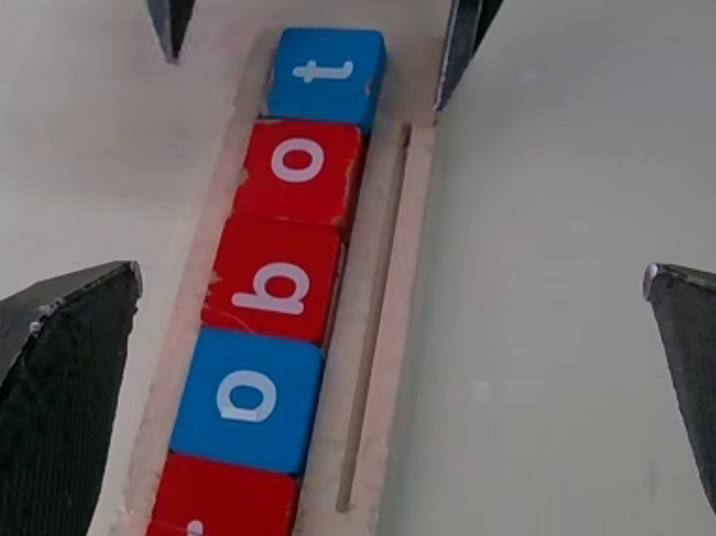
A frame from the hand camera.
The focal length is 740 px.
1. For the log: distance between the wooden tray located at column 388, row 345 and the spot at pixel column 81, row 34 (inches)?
5.8 in or so.
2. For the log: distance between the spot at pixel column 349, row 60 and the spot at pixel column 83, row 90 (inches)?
3.3 in or so.
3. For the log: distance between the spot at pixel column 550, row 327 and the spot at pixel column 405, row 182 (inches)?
2.1 in or so.
